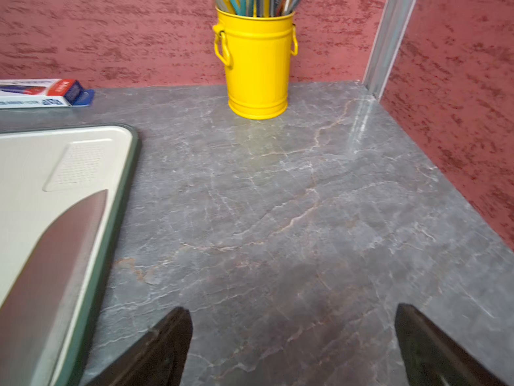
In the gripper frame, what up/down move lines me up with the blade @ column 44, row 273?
down by 38 millimetres
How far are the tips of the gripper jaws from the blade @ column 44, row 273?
approx. 203 millimetres
